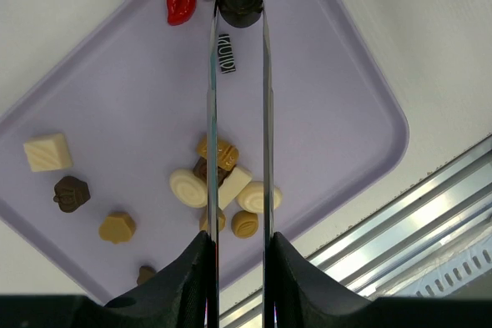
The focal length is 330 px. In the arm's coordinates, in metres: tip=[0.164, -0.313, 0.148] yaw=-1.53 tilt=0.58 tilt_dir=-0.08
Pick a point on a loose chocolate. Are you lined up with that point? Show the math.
Loose chocolate: pixel (222, 188)
Where the gripper would land: (230, 181)
Offset right in the picture: about -0.007 m
Offset up in the picture: about -0.005 m
Picture right, in the arm's axes = (cos(yaw), sin(yaw)) = (cos(-1.53), sin(-1.53)) = (0.041, -0.999)
Picture up, in the arm's axes = (-sin(yaw), cos(yaw)) = (0.999, 0.041)
Move = offset right * picture right + offset up * picture up = -0.007 * (0.041, -0.999) + (-0.005) * (0.999, 0.041) = (-0.005, 0.007) m
Goal = tip + move = (0.164, -0.313) + (-0.005, 0.007) = (0.159, -0.306) m
Distance to move = sqrt((-0.005)^2 + 0.007^2) = 0.009 m
Lined up (within 0.02 m)? 0.009 < 0.02, so yes
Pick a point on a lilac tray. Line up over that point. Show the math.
Lilac tray: pixel (339, 100)
Where the gripper would land: (230, 181)
Offset right in the picture: about 0.089 m
Offset up in the picture: about 0.061 m
Picture right, in the arm's axes = (cos(yaw), sin(yaw)) = (cos(-1.53), sin(-1.53)) = (0.041, -0.999)
Picture up, in the arm's axes = (-sin(yaw), cos(yaw)) = (0.999, 0.041)
Move = offset right * picture right + offset up * picture up = 0.089 * (0.041, -0.999) + 0.061 * (0.999, 0.041) = (0.065, -0.086) m
Goal = tip + move = (0.164, -0.313) + (0.065, -0.086) = (0.229, -0.399) m
Distance to move = sqrt(0.065^2 + (-0.086)^2) = 0.108 m
Already lined up (within 0.02 m)? 0.108 >= 0.02, so no
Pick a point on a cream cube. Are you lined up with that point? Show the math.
Cream cube: pixel (47, 152)
Where the gripper would land: (230, 181)
Offset right in the picture: about -0.137 m
Offset up in the picture: about 0.025 m
Picture right, in the arm's axes = (cos(yaw), sin(yaw)) = (cos(-1.53), sin(-1.53)) = (0.041, -0.999)
Picture up, in the arm's axes = (-sin(yaw), cos(yaw)) = (0.999, 0.041)
Move = offset right * picture right + offset up * picture up = -0.137 * (0.041, -0.999) + 0.025 * (0.999, 0.041) = (0.019, 0.138) m
Goal = tip + move = (0.164, -0.313) + (0.019, 0.138) = (0.183, -0.175) m
Distance to move = sqrt(0.019^2 + 0.138^2) = 0.139 m
Lined up (within 0.02 m)? 0.139 >= 0.02, so no
